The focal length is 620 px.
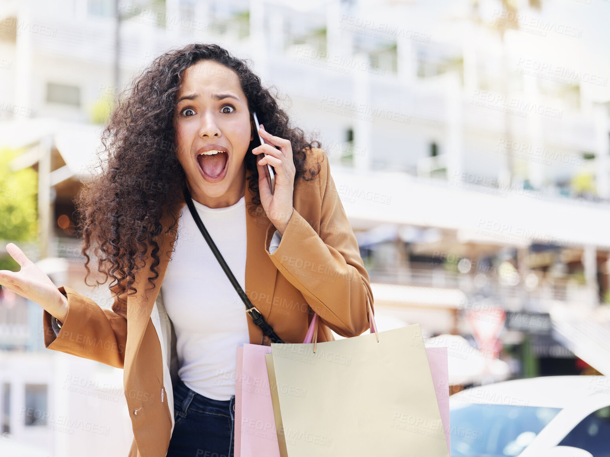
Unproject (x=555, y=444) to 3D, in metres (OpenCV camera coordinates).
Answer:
(1.23, 1.07, 3.05)

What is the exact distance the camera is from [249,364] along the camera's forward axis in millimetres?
1549

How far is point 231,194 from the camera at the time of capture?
1.83 m

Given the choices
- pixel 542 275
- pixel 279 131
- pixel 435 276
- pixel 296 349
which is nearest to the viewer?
pixel 296 349

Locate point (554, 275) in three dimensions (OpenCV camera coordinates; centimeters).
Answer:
(1114, 212, 2772)

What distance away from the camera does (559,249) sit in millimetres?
28979

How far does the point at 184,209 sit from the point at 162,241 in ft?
0.44

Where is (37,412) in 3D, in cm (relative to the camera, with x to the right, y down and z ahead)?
(-379, 261, 873)

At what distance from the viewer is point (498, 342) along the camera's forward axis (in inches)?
743

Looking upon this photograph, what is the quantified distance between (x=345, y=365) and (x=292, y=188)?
48 centimetres

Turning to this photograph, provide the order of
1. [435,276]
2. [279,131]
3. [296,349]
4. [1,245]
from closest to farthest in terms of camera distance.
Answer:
[296,349] < [279,131] < [1,245] < [435,276]

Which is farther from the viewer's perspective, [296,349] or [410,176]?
[410,176]

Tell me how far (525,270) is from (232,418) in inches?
969

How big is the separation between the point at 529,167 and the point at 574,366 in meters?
12.5

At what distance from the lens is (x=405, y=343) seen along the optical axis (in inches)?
61.1

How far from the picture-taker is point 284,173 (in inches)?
64.0

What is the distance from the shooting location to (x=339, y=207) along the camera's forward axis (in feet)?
5.88

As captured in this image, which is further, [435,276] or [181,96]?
[435,276]

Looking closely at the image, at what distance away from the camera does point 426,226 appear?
20619 mm

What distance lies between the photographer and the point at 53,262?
12711mm

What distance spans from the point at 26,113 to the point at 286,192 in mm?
18586

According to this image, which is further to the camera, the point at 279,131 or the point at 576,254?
the point at 576,254

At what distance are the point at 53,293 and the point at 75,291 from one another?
0.11 metres
